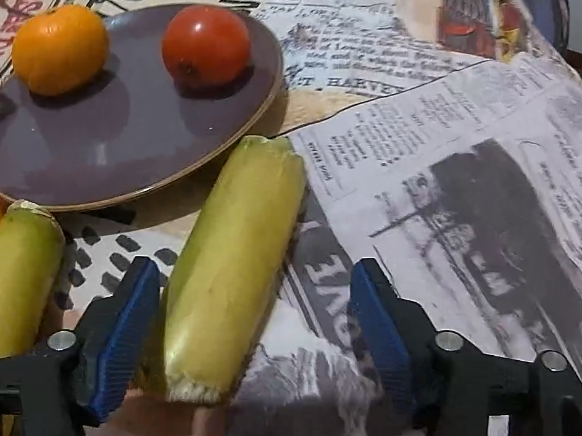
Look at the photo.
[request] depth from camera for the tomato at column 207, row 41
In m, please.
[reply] 0.19 m.
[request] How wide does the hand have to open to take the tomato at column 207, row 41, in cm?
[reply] 5 cm.
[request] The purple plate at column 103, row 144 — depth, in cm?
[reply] 20 cm.
